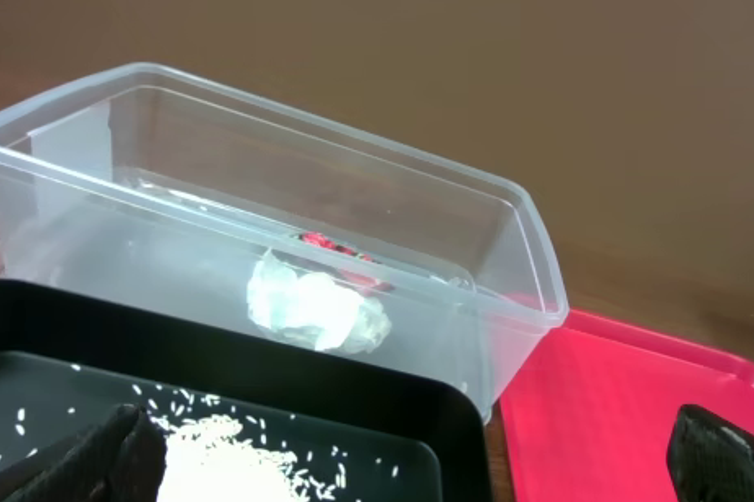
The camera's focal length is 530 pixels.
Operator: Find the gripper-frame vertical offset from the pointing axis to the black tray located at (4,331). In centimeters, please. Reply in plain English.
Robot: The TCP, moving up or down in the end effector's frame to center on the black tray located at (4,331), needs to go 8.3 cm down.
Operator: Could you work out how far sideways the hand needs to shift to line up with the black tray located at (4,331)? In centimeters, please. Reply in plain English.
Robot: Centering the tool tip on the black tray located at (4,331) calls for a sideways translation of 20.8 cm left.
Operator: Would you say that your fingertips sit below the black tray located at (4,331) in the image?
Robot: Yes.
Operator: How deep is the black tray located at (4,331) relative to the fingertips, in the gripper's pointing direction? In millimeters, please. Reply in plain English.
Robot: Moving straight along its axis, the tool tip reaches the level of the black tray located at (4,331) after 147 mm.
